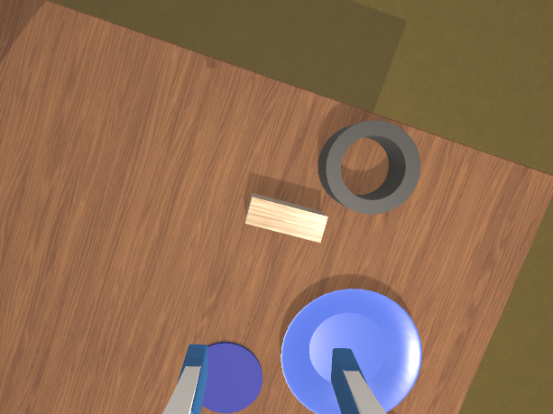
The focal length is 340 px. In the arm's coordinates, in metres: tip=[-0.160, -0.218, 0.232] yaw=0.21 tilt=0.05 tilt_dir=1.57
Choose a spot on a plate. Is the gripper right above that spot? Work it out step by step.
Plate: at (357, 329)
Going straight down, the gripper lands at: (256, 226)
Error right in the picture ≈ 0.140 m
Error up in the picture ≈ -0.139 m
Picture right, in the arm's axes = (cos(yaw), sin(yaw)) = (cos(0.21), sin(0.21)) = (0.978, 0.208)
Picture up, in the arm's axes = (-sin(yaw), cos(yaw)) = (-0.208, 0.978)
Move = error right × picture right + error up × picture up = 0.140 × (0.978, 0.208) + (-0.139) × (-0.208, 0.978) = (0.166, -0.107) m
Goal = tip + move = (-0.160, -0.218) + (0.166, -0.107) = (0.006, -0.325) m
Distance to move = √(0.166² + (-0.107)²) = 0.197 m
Lined up (within 0.02 m)? 0.197 ≥ 0.02, so no
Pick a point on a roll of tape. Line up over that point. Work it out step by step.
Roll of tape: at (396, 175)
Going straight down, the gripper lands at: (256, 226)
Error right in the picture ≈ 0.171 m
Error up in the picture ≈ 0.074 m
Picture right, in the arm's axes = (cos(yaw), sin(yaw)) = (cos(0.21), sin(0.21)) = (0.978, 0.208)
Picture up, in the arm's axes = (-sin(yaw), cos(yaw)) = (-0.208, 0.978)
Move = error right × picture right + error up × picture up = 0.171 × (0.978, 0.208) + 0.074 × (-0.208, 0.978) = (0.152, 0.108) m
Goal = tip + move = (-0.160, -0.218) + (0.152, 0.108) = (-0.008, -0.110) m
Distance to move = √(0.152² + 0.108²) = 0.186 m
Lined up before moving (within 0.02 m)? 0.186 ≥ 0.02, so no
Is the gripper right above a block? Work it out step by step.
Block: at (286, 217)
Going straight down, the gripper lands at: (256, 226)
Error right in the picture ≈ 0.035 m
Error up in the picture ≈ 0.021 m
Picture right, in the arm's axes = (cos(yaw), sin(yaw)) = (cos(0.21), sin(0.21)) = (0.978, 0.208)
Picture up, in the arm's axes = (-sin(yaw), cos(yaw)) = (-0.208, 0.978)
Move = error right × picture right + error up × picture up = 0.035 × (0.978, 0.208) + 0.021 × (-0.208, 0.978) = (0.030, 0.028) m
Goal = tip + move = (-0.160, -0.218) + (0.030, 0.028) = (-0.130, -0.190) m
Distance to move = √(0.030² + 0.028²) = 0.041 m
Lined up (within 0.02 m)? 0.041 ≥ 0.02, so no
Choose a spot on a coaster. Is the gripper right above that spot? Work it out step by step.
Coaster: at (231, 378)
Going straight down, the gripper lands at: (256, 226)
Error right in the picture ≈ -0.031 m
Error up in the picture ≈ -0.213 m
Picture right, in the arm's axes = (cos(yaw), sin(yaw)) = (cos(0.21), sin(0.21)) = (0.978, 0.208)
Picture up, in the arm's axes = (-sin(yaw), cos(yaw)) = (-0.208, 0.978)
Move = error right × picture right + error up × picture up = -0.031 × (0.978, 0.208) + (-0.213) × (-0.208, 0.978) = (0.014, -0.215) m
Goal = tip + move = (-0.160, -0.218) + (0.014, -0.215) = (-0.146, -0.433) m
Distance to move = √(0.014² + (-0.215)²) = 0.215 m
Lined up (within 0.02 m)? 0.215 ≥ 0.02, so no
